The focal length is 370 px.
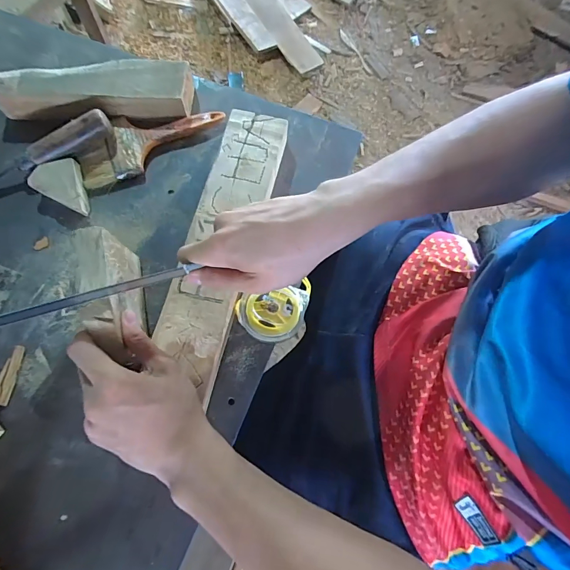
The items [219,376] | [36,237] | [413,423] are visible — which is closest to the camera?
[413,423]

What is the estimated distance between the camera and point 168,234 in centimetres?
43.9

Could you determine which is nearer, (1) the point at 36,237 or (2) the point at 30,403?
(2) the point at 30,403

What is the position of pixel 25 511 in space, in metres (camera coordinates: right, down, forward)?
(-0.239, 0.209, 0.339)

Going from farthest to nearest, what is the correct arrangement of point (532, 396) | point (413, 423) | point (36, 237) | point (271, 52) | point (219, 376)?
1. point (271, 52)
2. point (36, 237)
3. point (219, 376)
4. point (413, 423)
5. point (532, 396)

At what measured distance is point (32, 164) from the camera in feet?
1.447

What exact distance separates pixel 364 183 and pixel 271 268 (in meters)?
0.099

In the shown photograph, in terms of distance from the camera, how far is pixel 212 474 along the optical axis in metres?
0.272

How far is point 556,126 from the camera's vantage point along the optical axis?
11.42 inches

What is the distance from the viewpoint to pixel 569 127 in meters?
0.287

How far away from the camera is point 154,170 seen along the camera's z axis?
18.39 inches

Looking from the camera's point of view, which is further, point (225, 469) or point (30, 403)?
point (30, 403)

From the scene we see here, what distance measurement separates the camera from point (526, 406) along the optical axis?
0.280 metres

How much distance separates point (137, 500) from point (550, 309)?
1.298ft

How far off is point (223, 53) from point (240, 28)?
12.8 cm

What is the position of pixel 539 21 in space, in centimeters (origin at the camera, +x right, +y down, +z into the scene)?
(108.9, -113.0, 157.6)

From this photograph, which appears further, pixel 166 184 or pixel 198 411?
pixel 166 184

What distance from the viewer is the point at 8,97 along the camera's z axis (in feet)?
1.486

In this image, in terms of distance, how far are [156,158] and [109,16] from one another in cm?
151.7

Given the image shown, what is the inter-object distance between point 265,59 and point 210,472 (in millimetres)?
1683

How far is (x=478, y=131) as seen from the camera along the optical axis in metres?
0.297

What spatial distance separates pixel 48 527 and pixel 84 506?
0.034 m

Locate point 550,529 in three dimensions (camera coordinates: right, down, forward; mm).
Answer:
(203, 187, 282)
